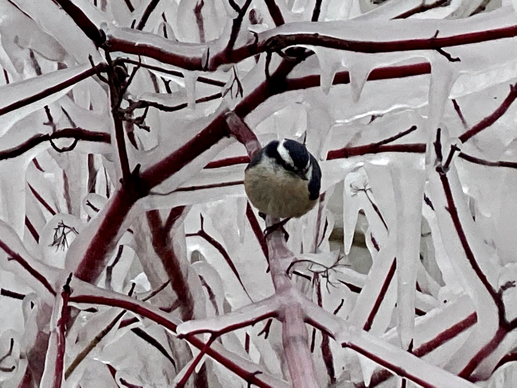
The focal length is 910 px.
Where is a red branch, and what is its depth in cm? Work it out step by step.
Location: (164, 172)
Endpoints: (76, 270), (296, 60)
Apparent span = √((296 − 76)² + (270 − 60)²) = 304 px
Physical span ≈ 23.9 cm
Distance = focal length × physical span / apparent span = 910 × 23.9 / 304 = 71.5 cm
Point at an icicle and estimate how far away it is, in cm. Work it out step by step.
Location: (408, 238)
Endpoints: (405, 348), (410, 155)
Apparent span = √((410 − 405)² + (348 − 155)²) = 193 px
Physical span ≈ 15.5 cm
Distance = focal length × physical span / apparent span = 910 × 15.5 / 193 = 73.1 cm
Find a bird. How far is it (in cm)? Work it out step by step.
Location: (283, 179)
Endpoints: (279, 141), (287, 217)
Apparent span = √((287 − 279)² + (217 − 141)²) = 76 px
Physical span ≈ 5.3 cm
Distance = focal length × physical span / apparent span = 910 × 5.3 / 76 = 63.5 cm
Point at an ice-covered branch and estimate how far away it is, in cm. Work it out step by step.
Location: (171, 258)
Endpoints: (156, 210), (188, 319)
Apparent span = √((188 − 156)² + (319 − 210)²) = 114 px
Physical span ≈ 10.3 cm
Distance = focal length × physical span / apparent span = 910 × 10.3 / 114 = 82.2 cm
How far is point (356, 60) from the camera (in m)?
0.644
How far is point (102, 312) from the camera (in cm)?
79.2
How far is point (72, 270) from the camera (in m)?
0.728
